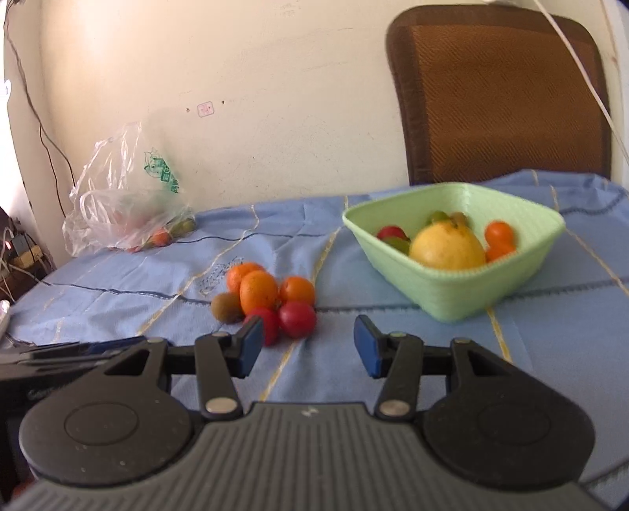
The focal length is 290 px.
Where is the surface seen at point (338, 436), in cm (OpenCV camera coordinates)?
(0.6, 3.5, 4.8)

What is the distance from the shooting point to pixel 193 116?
468mm

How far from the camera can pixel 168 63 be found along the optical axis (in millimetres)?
423

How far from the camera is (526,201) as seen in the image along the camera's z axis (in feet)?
0.763

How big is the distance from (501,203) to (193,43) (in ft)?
1.765

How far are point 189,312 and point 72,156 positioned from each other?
71.6cm

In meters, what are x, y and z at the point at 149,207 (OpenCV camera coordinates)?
(-0.295, -0.085, 0.489)

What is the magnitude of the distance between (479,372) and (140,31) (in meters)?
0.700

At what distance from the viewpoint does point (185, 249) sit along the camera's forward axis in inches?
17.24

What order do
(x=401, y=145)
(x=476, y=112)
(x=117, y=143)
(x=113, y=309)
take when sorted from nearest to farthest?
(x=113, y=309)
(x=476, y=112)
(x=401, y=145)
(x=117, y=143)

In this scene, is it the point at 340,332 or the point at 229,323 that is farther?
the point at 229,323

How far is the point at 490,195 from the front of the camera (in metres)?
0.279

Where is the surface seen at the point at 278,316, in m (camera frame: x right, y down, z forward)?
(-0.022, 0.048, 0.217)

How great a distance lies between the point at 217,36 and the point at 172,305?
1.421 feet

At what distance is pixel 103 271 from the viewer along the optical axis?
1.424 feet

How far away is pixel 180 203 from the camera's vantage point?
532 mm

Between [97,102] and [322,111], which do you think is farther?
[97,102]

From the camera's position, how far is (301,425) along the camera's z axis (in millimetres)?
51

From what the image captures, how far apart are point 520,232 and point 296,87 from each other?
0.369 m

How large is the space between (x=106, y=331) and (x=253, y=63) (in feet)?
1.434

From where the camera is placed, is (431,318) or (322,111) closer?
(431,318)

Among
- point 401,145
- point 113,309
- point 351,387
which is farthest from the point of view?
point 401,145

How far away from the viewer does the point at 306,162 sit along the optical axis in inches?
18.22
